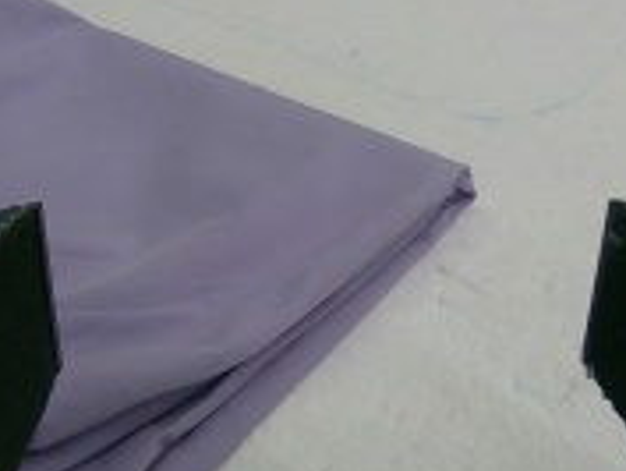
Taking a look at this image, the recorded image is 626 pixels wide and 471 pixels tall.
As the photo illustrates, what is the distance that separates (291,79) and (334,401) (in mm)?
136

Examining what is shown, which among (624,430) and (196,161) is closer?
(624,430)

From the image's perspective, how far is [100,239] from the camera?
7.99 inches

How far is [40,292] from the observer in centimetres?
10.9

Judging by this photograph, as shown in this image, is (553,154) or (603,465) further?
(553,154)

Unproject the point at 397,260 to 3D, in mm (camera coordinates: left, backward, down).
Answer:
(-22, -207, 7)

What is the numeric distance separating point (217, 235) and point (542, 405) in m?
0.088

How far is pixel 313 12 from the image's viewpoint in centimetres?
30.9

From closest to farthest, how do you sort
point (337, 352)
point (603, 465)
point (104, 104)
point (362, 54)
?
point (603, 465), point (337, 352), point (104, 104), point (362, 54)

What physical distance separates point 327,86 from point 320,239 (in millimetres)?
89

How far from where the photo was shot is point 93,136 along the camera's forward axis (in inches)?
9.38

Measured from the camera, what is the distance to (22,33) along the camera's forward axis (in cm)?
26.8

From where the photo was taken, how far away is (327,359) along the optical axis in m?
0.183

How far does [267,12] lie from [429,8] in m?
0.063

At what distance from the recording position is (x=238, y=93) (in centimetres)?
23.5

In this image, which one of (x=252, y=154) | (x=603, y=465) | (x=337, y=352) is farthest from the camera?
(x=252, y=154)

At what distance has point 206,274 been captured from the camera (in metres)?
0.190

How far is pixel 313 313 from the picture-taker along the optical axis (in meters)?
0.187

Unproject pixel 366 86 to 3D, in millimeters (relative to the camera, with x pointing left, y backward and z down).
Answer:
(-18, -269, -50)

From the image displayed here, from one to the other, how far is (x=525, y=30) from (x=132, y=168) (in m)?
0.160

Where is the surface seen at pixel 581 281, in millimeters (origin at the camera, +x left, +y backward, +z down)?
(-69, -202, 12)

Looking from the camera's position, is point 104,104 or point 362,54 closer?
point 104,104

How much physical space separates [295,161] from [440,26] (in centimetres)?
11.8
